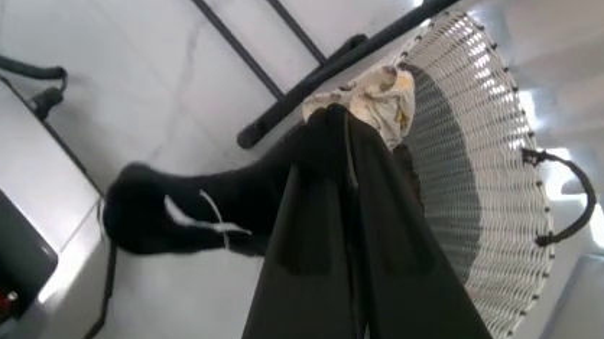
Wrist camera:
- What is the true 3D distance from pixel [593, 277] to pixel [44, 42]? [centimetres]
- About 146.3 centimetres apart.
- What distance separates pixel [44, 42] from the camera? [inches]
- Its depth is about 33.4 inches.
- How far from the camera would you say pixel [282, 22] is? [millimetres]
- Pixel [282, 22] sits about 1049 millimetres away.
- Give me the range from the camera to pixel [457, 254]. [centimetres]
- It's roughly 84.2 centimetres from the lens.
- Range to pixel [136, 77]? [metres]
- 0.912 metres.
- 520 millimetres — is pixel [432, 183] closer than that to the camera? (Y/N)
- N
